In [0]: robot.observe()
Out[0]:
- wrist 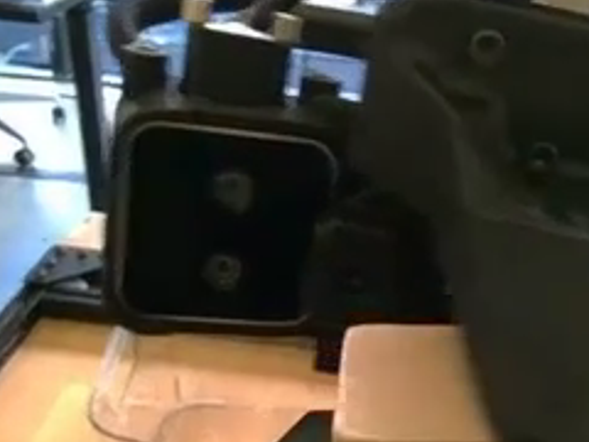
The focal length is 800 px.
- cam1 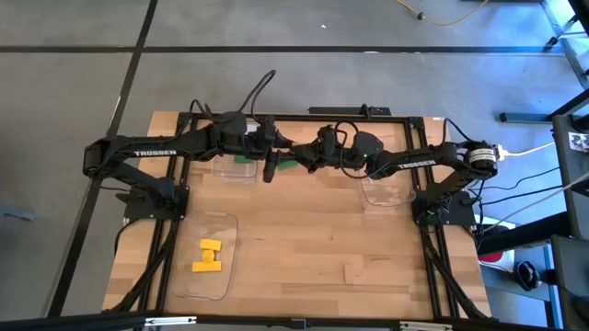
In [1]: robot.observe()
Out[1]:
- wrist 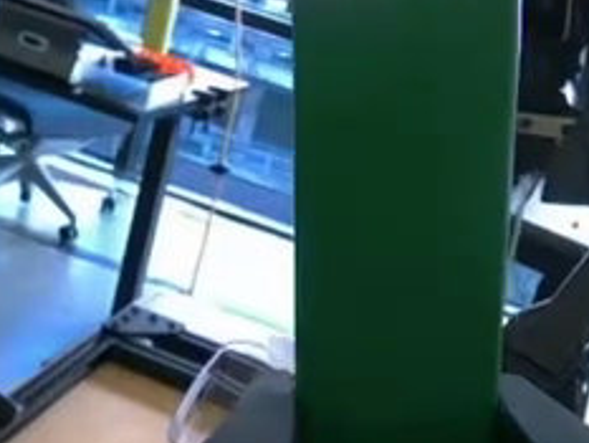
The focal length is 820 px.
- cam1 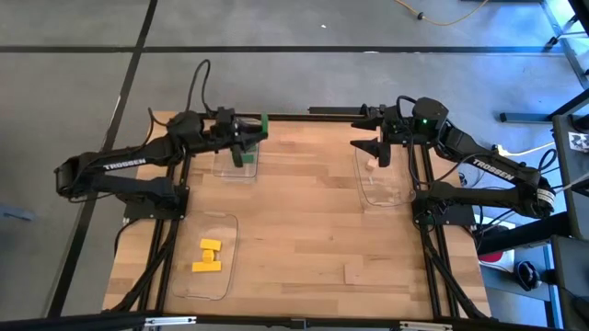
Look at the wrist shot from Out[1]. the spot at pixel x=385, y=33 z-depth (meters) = 0.087
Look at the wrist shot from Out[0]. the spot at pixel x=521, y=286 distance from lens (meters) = 0.101
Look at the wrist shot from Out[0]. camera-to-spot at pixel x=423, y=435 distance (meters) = 0.081
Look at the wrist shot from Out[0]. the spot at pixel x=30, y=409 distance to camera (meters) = 0.576
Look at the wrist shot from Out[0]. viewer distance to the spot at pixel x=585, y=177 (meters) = 0.128
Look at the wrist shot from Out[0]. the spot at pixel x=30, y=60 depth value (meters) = 3.431
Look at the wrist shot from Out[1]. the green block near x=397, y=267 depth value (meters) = 0.089
